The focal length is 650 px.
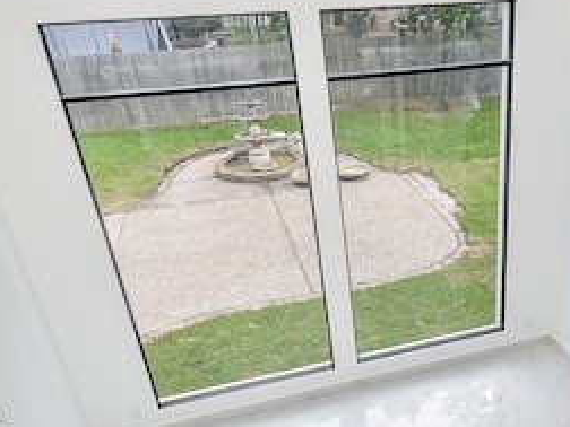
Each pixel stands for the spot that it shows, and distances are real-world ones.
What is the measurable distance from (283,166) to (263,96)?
523 millimetres

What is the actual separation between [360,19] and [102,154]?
1.78 meters

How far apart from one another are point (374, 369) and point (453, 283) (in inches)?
46.9

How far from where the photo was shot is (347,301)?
4.83 meters

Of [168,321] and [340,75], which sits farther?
[168,321]

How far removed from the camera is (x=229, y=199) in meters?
5.37

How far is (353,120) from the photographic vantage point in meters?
4.46

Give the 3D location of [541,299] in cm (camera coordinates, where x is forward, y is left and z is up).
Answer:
(511, -215, -70)

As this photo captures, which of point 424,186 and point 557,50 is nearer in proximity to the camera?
point 557,50

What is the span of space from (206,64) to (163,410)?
249 cm

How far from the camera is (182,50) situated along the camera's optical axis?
4.16 meters

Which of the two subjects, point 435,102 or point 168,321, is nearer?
point 435,102

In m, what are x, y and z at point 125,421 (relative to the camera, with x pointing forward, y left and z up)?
(4.96, 1.11, -1.53)

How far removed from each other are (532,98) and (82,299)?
330 centimetres

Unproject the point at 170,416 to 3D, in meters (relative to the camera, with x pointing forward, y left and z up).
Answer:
(5.00, 0.81, -1.52)

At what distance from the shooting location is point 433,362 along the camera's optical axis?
5185mm

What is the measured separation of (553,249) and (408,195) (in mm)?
1314

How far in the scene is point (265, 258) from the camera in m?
5.54

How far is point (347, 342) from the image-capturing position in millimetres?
4974

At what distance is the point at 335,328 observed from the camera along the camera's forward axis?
4.93 meters

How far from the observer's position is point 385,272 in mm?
5516
